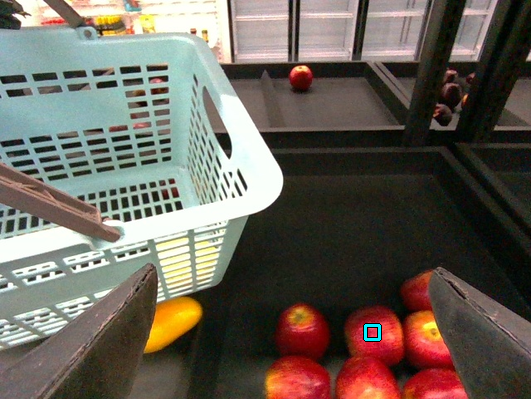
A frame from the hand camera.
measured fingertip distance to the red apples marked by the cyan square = 373 millimetres
